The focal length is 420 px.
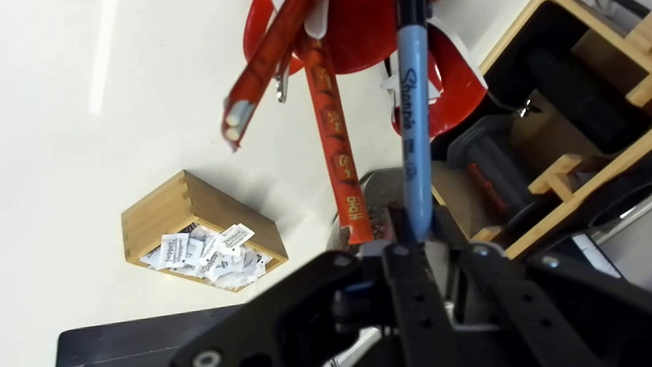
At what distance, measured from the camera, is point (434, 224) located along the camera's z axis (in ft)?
0.513

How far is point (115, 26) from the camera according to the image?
31.1cm

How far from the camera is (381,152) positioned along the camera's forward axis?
558 mm

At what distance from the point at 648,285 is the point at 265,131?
1.430ft

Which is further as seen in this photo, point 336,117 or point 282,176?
point 282,176

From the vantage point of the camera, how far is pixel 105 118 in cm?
36.7

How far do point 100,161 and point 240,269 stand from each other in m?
0.195

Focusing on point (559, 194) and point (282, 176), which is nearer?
point (559, 194)

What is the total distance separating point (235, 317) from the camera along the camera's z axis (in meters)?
0.097

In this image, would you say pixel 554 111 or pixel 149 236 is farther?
pixel 554 111

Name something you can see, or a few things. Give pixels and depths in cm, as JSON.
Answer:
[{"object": "chopstick mug", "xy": [365, 32], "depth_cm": 25.2}, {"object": "wrapped chopsticks", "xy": [338, 140], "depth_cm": 24.1}, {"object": "light blue pen", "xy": [420, 122], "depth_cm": 15.5}]

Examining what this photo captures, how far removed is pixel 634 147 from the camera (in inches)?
13.68

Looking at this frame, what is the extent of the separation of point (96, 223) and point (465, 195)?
438mm

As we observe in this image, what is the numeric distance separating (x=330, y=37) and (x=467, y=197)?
343 mm

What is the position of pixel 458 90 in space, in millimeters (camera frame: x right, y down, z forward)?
(112, -78, 348)

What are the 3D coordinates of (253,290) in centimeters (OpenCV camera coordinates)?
(-12.8, 18.9, 73.4)

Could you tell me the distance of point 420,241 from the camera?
156 mm

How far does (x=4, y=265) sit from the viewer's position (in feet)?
1.514
